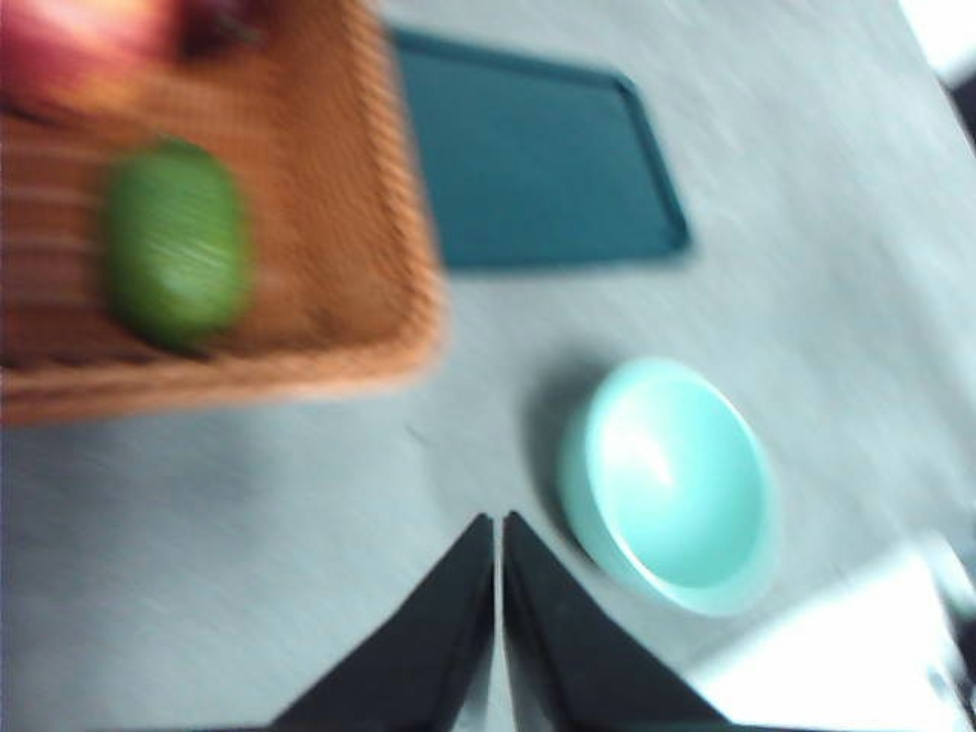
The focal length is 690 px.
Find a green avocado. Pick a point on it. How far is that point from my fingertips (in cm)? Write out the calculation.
Where the fingertips would meet: at (505, 533), depth ≈ 12.3 cm
Green avocado: at (177, 238), depth ≈ 24.7 cm
Ahead = object depth − fingertip depth = 24.7 − 12.3 = 12.4 cm
Right of the fingertips ≈ -11.5 cm
Down from the fingertips ≈ -7.5 cm
Straight-line distance = √(ahead² + right² + down²) = √(12.4² + (-11.5)² + (-7.5)²) = 18.5 cm
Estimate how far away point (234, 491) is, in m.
0.279
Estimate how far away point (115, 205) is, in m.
0.253
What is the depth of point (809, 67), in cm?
72.6
